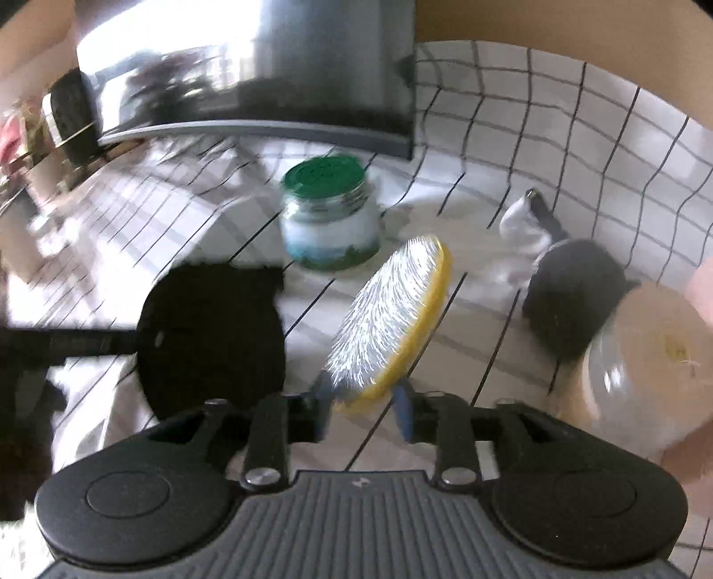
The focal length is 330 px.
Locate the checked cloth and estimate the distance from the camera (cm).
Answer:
[579,133], 22.5 cm

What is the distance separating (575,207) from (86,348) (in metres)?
0.358

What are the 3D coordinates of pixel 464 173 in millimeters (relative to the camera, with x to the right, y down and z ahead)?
(95, -118, 284)

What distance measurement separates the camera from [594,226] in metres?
0.243

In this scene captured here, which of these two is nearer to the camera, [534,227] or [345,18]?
[345,18]

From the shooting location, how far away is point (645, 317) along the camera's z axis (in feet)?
0.360

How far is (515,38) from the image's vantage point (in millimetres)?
205

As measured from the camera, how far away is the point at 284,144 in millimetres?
385

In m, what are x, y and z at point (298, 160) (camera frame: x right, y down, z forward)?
(-0.075, -0.167, 0.369)

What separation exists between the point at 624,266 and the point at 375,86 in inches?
10.46

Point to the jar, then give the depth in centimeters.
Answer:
(331, 218), 23.4 centimeters

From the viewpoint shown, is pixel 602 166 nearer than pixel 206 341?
No

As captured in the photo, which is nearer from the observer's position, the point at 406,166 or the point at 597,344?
the point at 597,344

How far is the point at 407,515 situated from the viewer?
0.153 ft

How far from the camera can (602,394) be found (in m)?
0.109

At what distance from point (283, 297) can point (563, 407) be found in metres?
0.224

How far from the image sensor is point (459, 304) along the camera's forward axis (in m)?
0.251

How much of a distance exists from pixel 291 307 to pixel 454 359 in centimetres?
13.5

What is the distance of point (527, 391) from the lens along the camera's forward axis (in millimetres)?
199
